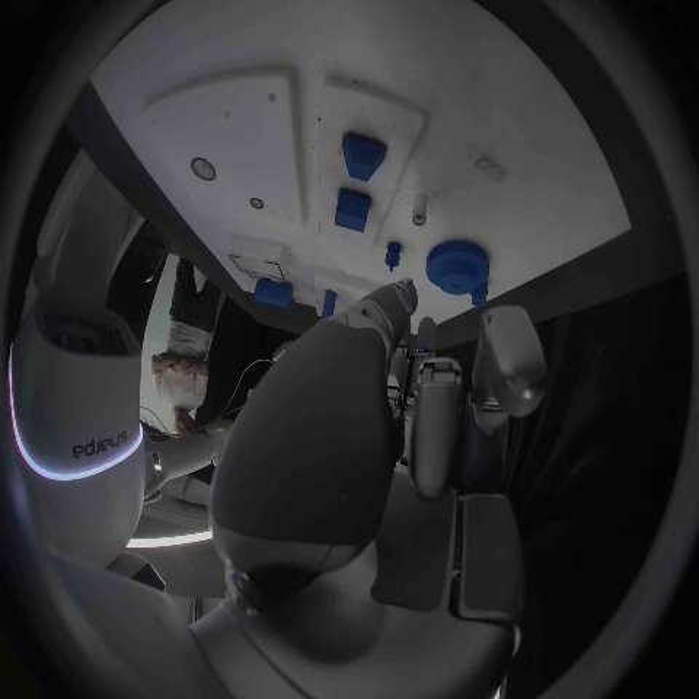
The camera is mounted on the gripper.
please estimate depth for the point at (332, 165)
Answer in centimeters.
10.3 cm
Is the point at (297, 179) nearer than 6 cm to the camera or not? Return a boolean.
false
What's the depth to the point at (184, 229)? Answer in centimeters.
20.5 cm
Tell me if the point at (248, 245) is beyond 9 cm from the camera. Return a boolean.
true
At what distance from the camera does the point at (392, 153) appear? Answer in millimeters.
89 mm
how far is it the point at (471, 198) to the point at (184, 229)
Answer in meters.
0.343 m
